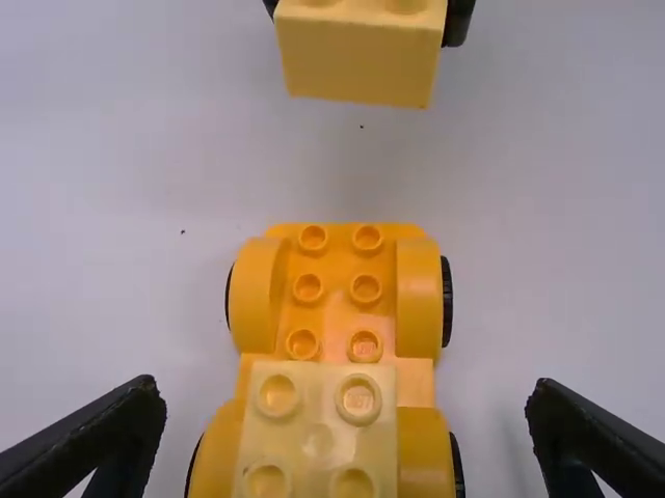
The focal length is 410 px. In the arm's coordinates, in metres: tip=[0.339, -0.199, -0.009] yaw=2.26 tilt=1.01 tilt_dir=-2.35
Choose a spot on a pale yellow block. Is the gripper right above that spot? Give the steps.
Pale yellow block: pixel (317, 430)
Where the gripper would land: (343, 399)
Gap right in the image: about -0.003 m
Gap up in the image: about -0.008 m
Image right, in the arm's axes = (cos(yaw), sin(yaw)) = (cos(2.26), sin(2.26)) = (-0.636, 0.772)
Image up, in the arm's axes = (-sin(yaw), cos(yaw)) = (-0.772, -0.636)
Move = gap right * image right + gap up * image up = -0.003 * (-0.636, 0.772) + (-0.008) * (-0.772, -0.636) = (0.008, 0.003) m
New position = tip + move = (0.339, -0.199) + (0.008, 0.003) = (0.347, -0.196) m
Length of the move = sqrt(0.008^2 + 0.003^2) = 0.009 m
Lined up (within 0.02 m)? 0.009 < 0.02, so yes
